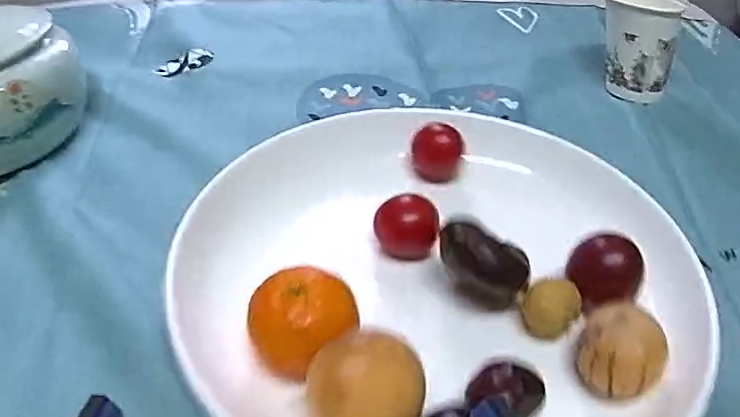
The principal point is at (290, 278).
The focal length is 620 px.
Identify the paper cup and give its position relative to the camera as x, y, z in millimetres, using the axes x right, y down, z forward.
=> [267, -170, 397]
